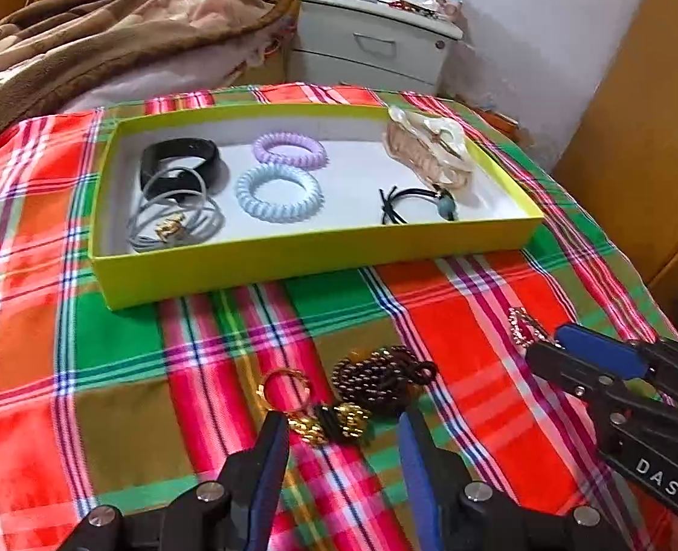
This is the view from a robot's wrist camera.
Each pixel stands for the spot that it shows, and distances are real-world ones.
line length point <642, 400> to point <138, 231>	26.2cm
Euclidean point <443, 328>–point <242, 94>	29.9cm
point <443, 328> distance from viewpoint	18.9cm
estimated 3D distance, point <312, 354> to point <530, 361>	11.0cm
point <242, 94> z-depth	33.6cm
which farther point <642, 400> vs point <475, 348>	point <475, 348>
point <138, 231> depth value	18.8cm
